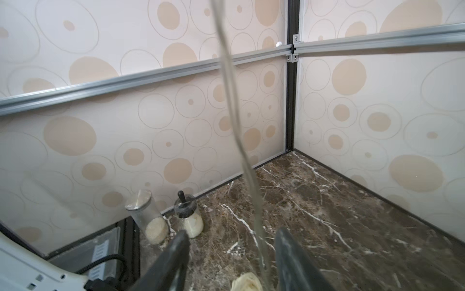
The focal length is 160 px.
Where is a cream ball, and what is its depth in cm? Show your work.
Position in the image: (247, 281)
Edge pixels: (232, 281), (260, 281)
Size in the image = 260 - 232 = 28 px
Real size ≈ 6.4 cm
Depth = focal length · real size / size in the image = 160 · 6.4 / 28 = 36.6 cm
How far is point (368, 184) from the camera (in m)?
0.569
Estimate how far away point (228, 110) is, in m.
0.628
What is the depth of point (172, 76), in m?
0.474
